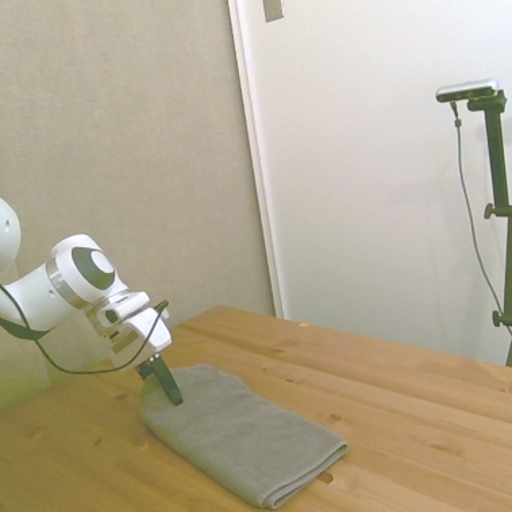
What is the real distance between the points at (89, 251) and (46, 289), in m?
0.086
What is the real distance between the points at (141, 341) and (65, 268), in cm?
17.3
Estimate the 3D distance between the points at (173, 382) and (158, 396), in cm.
5.1
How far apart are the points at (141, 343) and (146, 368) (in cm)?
9.1
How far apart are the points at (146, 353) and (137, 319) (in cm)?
6.5
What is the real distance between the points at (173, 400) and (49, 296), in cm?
27.6
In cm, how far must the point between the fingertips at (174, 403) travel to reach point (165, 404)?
2.1
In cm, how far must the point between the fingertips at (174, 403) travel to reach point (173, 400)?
2.9
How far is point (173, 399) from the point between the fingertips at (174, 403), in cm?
2.9
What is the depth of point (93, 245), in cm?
95.2
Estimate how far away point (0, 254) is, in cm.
65.1
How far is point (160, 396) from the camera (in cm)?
97.2
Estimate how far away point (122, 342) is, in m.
0.962
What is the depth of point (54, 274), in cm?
83.3
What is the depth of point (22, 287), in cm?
83.9
